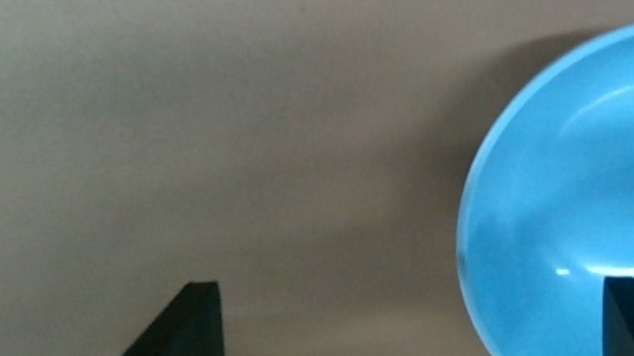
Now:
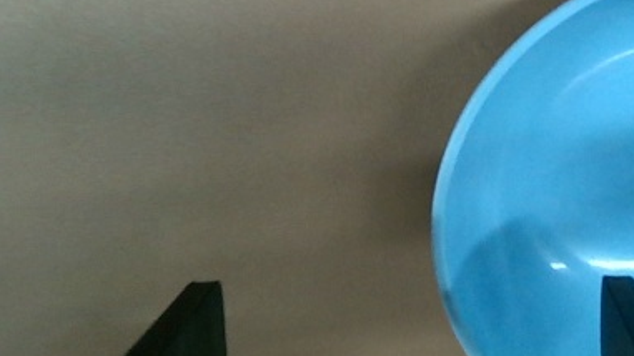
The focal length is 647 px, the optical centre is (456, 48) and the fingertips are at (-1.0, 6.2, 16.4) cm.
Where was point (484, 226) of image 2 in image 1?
[499, 237]
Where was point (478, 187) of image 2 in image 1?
[495, 202]
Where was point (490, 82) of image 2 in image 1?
[507, 114]
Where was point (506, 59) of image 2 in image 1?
[521, 96]
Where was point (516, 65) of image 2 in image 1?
[530, 101]
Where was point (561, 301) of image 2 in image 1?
[565, 304]
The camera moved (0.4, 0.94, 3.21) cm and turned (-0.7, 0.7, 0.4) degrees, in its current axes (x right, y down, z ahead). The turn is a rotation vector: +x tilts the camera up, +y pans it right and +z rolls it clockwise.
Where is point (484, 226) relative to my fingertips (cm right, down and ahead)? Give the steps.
In image 1: (499, 237)
Lens distortion: small
With the camera's turn undone = (499, 237) rotated by (0.7, -0.7, -0.4) degrees = (492, 228)
Disparity in x = 492 - 484 = 8 px, too small to triangulate
Estimated depth ~ 18.7 cm
Right of the camera = (x - centre x) * depth / focal length = (484 - 456) * 18.7 / 647 = 0.8 cm
Down from the camera = (y - centre y) * depth / focal length = (226 - 48) * 18.7 / 647 = 5.1 cm
From the fingertips = (right, down, depth) - fingertips = (0.8, 5.1, 18.7) - (-1.0, 6.2, 16.4) = (1.8, -1.1, 2.3) cm
Would closing now pinch that exact spot? no
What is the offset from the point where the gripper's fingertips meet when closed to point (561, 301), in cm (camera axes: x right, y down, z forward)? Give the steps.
In image 1: (565, 304)
Lens distortion: small
With the camera's turn undone = (565, 304) rotated by (0.7, -0.7, -0.4) degrees = (558, 294)
Disparity in y = 294 - 301 = -7 px, too small to triangulate
Estimated depth ~ 20.0 cm
Right of the camera = (x - centre x) * depth / focal length = (561 - 456) * 20.0 / 647 = 3.2 cm
Down from the camera = (y - centre y) * depth / focal length = (301 - 48) * 20.0 / 647 = 7.8 cm
From the fingertips = (right, down, depth) - fingertips = (3.2, 7.8, 20.0) - (-1.0, 6.2, 16.4) = (4.2, 1.6, 3.6) cm
Would closing now pinch that exact spot? no
